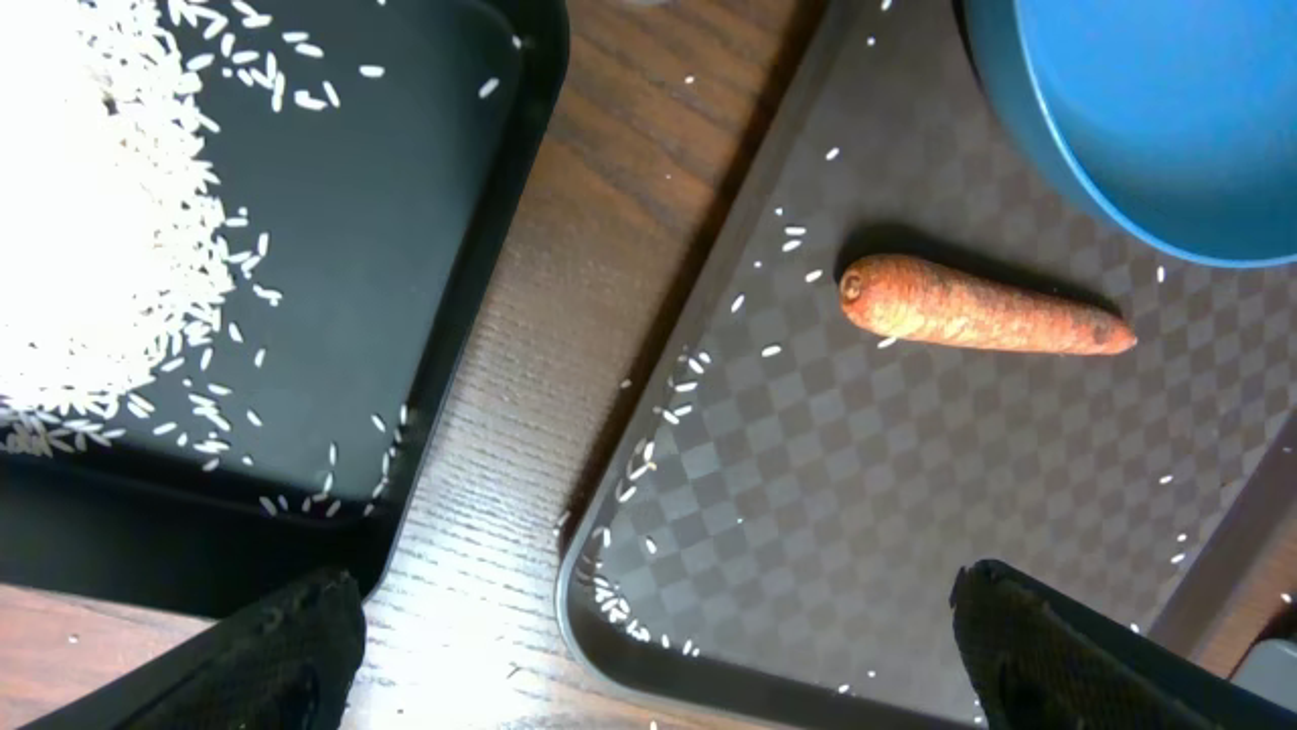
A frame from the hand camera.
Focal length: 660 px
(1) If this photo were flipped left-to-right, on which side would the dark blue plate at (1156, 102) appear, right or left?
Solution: left
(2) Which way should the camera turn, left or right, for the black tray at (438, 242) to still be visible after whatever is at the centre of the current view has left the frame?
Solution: left
